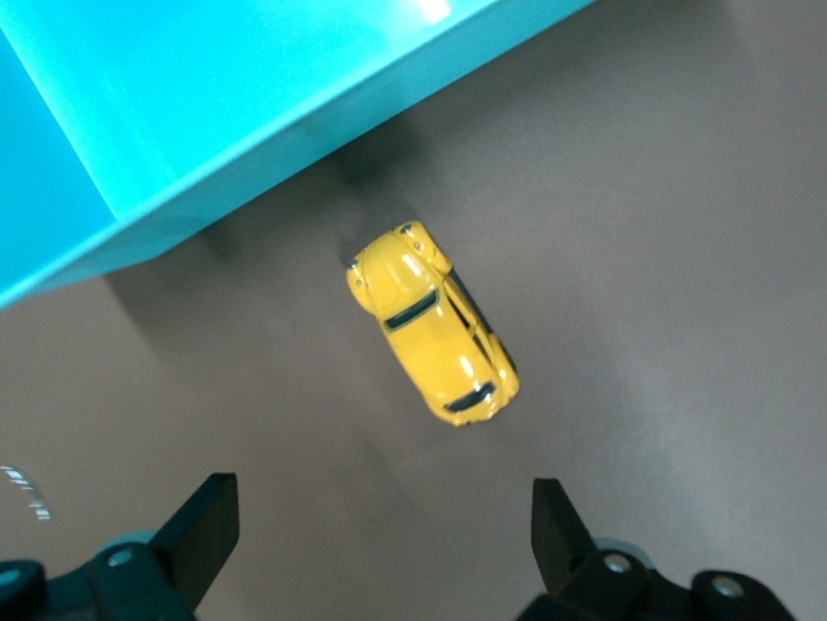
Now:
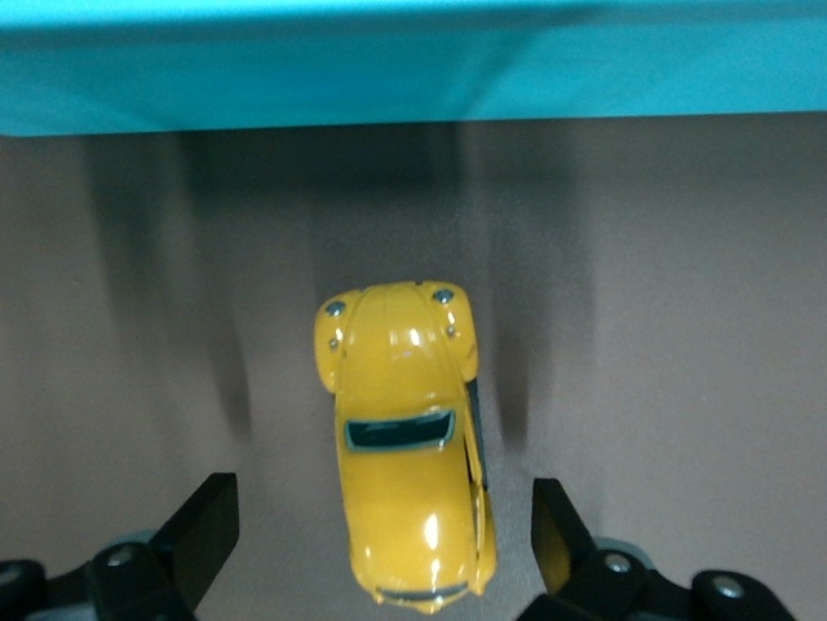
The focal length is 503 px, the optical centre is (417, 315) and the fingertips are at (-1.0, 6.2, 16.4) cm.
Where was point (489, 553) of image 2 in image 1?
[501, 359]
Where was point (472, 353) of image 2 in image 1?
[436, 253]
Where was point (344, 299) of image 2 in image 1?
[356, 257]
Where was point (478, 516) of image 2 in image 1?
[482, 341]
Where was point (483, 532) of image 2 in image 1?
[490, 349]
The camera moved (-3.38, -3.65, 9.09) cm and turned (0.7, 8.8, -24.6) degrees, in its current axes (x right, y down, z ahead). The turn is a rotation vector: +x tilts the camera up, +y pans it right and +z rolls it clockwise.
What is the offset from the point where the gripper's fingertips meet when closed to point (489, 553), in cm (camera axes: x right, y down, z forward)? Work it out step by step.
In image 1: (501, 359)
Lens distortion: small
Corrected for the turn = (501, 359) rotated by (-0.7, -8.8, 24.6) degrees = (398, 379)
Shift in y = 379 - 553 = -174 px
Pixels from centre = 379 - 315 = 64 px
Depth = (focal length × move down - pixels from centre × move ahead) / shift = (503 × (-3.65) - 64 × 9.09) / (-174) = (-1835.95 - 581.76) / (-174) = -2417.71 / (-174) = 13.9 cm
Right of the camera = (x - centre x) × depth / focal length = (489 - 417) × 13.9 / 503 = 2.0 cm
Down from the camera = (y - centre y) × depth / focal length = (553 - 315) × 13.9 / 503 = 6.6 cm
From the fingertips = (right, down, depth) - fingertips = (2.0, 6.6, 13.9) - (-1.0, 6.2, 16.4) = (3.0, 0.4, -2.5) cm
Between the fingers? maybe
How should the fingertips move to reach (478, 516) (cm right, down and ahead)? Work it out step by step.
In image 1: (482, 341)
Lens distortion: small
Corrected for the turn = (482, 341) rotated by (-0.7, -8.8, 24.6) degrees = (389, 355)
Shift in y = 355 - 516 = -161 px
Pixels from centre = 355 - 315 = 40 px
Depth = (focal length × move down - pixels from centre × move ahead) / shift = (503 × (-3.65) - 40 × 9.09) / (-161) = (-1835.95 - 363.6) / (-161) = -2199.55 / (-161) = 13.7 cm
Right of the camera = (x - centre x) × depth / focal length = (478 - 417) × 13.7 / 503 = 1.7 cm
Down from the camera = (y - centre y) × depth / focal length = (516 - 315) × 13.7 / 503 = 5.5 cm
From the fingertips = (right, down, depth) - fingertips = (1.7, 5.5, 13.7) - (-1.0, 6.2, 16.4) = (2.7, -0.7, -2.7) cm
Between the fingers? maybe
